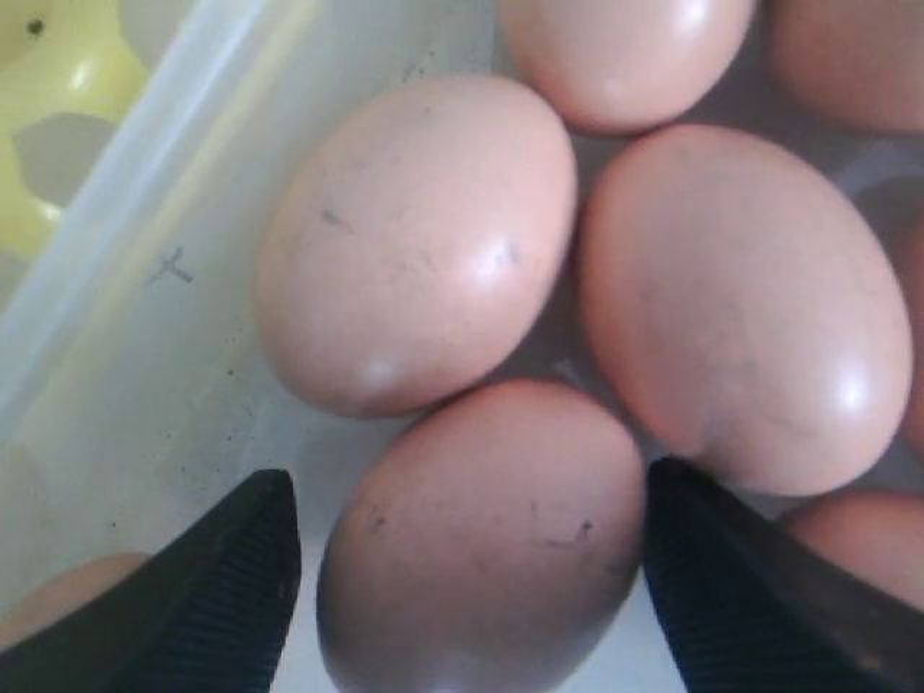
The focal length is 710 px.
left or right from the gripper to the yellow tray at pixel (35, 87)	Left
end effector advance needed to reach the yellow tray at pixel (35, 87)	9 mm
